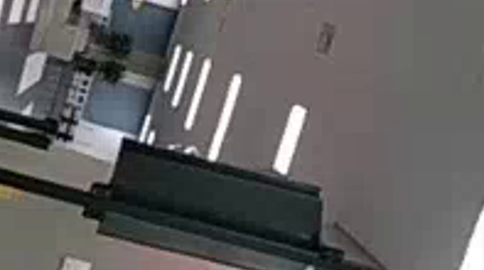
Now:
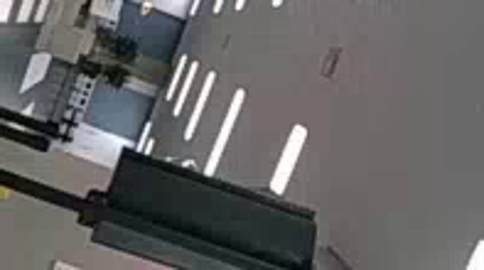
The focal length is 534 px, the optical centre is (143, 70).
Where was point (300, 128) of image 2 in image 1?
[300, 109]
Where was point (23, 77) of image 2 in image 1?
[19, 78]
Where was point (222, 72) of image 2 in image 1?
[217, 59]
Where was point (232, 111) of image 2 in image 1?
[230, 97]
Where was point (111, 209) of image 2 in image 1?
[115, 201]
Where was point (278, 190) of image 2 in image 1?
[282, 170]
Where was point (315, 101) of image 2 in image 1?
[313, 79]
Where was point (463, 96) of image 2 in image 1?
[458, 64]
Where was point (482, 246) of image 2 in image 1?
out of view
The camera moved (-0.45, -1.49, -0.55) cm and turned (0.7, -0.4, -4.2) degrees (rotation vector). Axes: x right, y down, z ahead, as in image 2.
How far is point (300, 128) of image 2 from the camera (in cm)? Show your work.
Same point in image 1: (300, 109)
Lens distortion: small
Without the rotation = (300, 109) rotated by (-0.7, 0.4, 4.2) degrees = (301, 127)
Disparity in x = 301 - 300 = 1 px, too small to triangulate
Estimated depth ≈ 427.0 cm
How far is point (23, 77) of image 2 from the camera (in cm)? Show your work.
Same point in image 1: (19, 78)
Lens distortion: small
Without the rotation = (19, 78) rotated by (-0.7, 0.4, 4.2) degrees = (22, 76)
Disparity in x = 22 - 23 = -1 px, too small to triangulate
Estimated depth ≈ 596.4 cm
